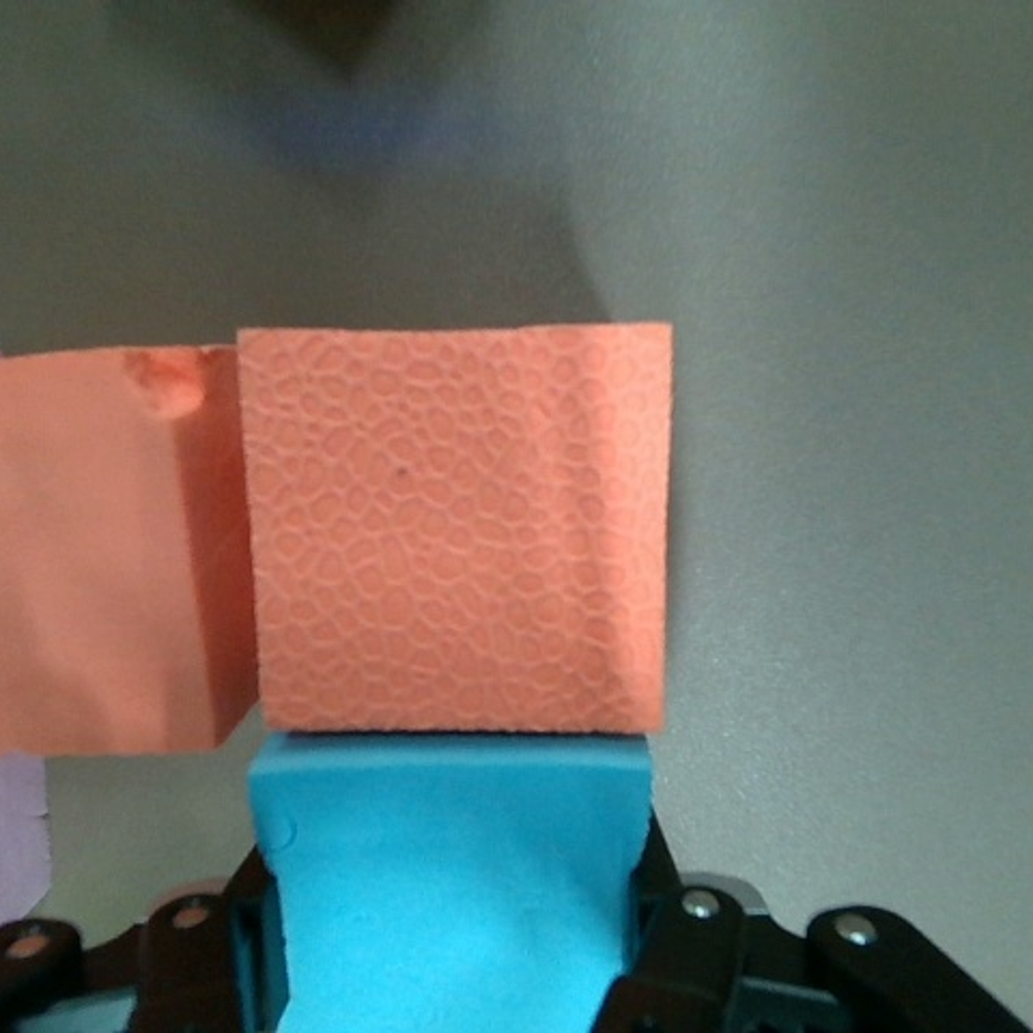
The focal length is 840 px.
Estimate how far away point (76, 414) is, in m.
0.116
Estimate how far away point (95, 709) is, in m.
0.124
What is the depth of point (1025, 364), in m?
0.173
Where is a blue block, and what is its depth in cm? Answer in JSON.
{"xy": [455, 870], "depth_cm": 12.1}
